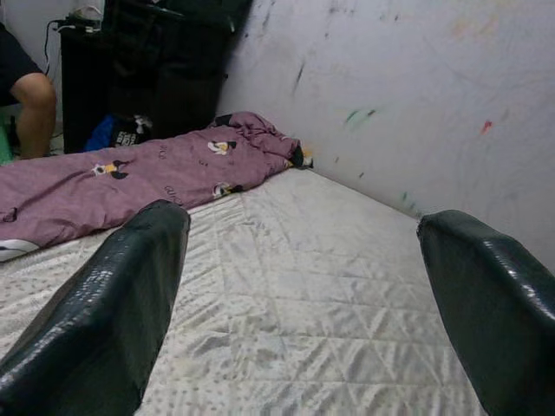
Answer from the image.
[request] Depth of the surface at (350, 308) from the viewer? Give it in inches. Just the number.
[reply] 29.8
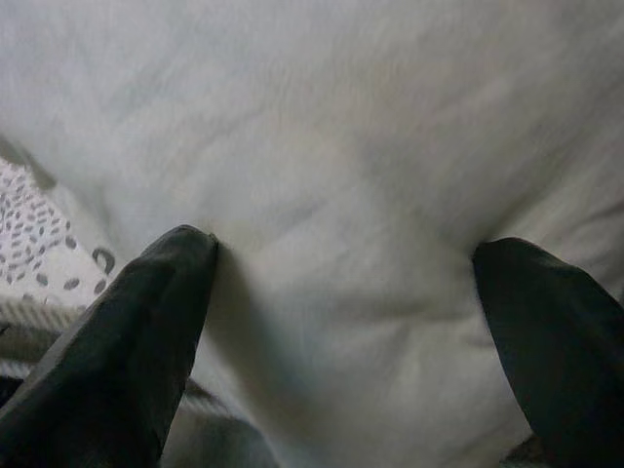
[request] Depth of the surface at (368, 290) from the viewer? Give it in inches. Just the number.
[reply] 3.6
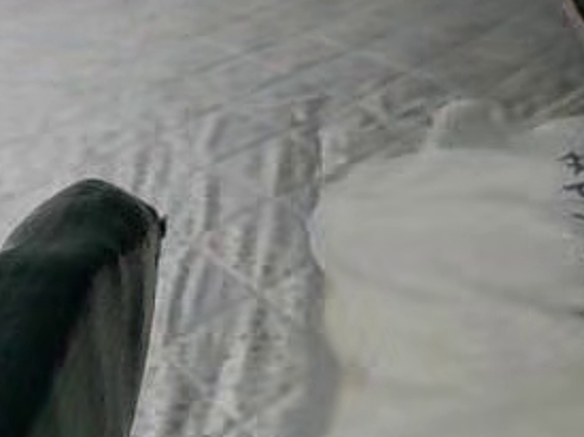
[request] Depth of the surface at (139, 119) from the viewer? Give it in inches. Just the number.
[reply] 37.1
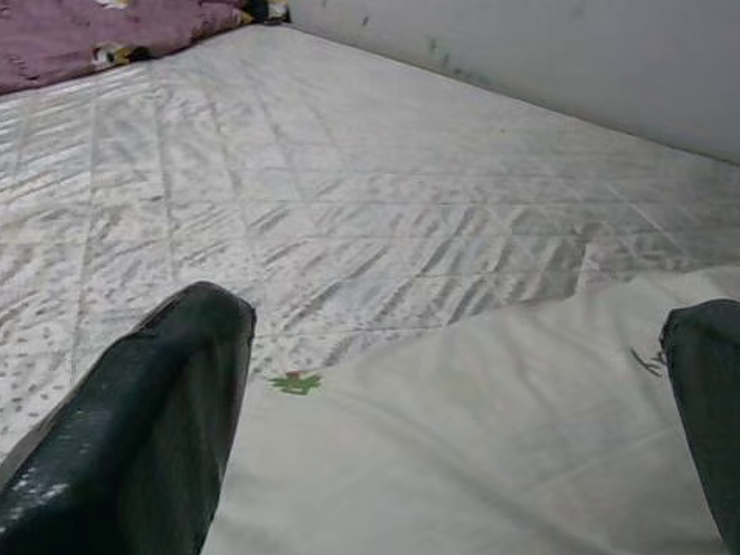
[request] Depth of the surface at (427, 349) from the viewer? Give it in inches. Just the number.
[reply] 19.6
